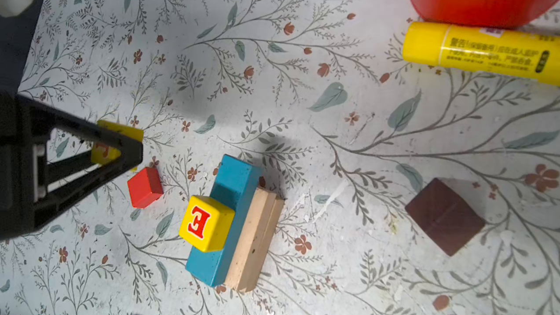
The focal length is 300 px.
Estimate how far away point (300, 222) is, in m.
0.241
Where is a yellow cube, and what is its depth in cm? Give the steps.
Location: (208, 218)
Opposite edges: (184, 216), (228, 233)
Size in the image = √((228 − 184)² + (233 − 216)²) = 47 px
Real size ≈ 3.3 cm
Depth = focal length × real size / size in the image = 300 × 3.3 / 47 = 21.1 cm
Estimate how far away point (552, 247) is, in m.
0.171
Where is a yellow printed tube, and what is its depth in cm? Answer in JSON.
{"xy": [545, 58], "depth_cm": 16.6}
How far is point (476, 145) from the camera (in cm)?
19.6
